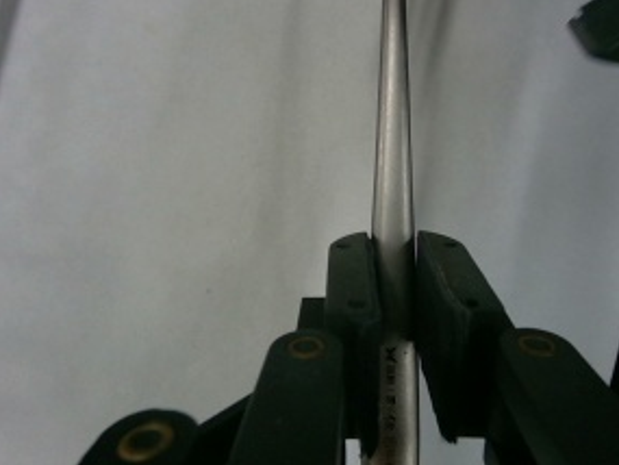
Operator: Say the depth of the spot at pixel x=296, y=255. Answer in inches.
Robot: About 6.4 in.
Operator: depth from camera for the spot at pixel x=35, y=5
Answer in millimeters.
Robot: The depth is 171 mm.
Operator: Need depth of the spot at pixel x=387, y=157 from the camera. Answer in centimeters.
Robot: It's about 9.1 cm away.
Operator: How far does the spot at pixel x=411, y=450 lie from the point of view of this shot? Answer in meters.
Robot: The spot at pixel x=411, y=450 sits about 0.090 m away.
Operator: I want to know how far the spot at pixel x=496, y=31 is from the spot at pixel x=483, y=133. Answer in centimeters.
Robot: The distance is about 3.7 cm.
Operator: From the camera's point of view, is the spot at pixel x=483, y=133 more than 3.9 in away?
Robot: yes
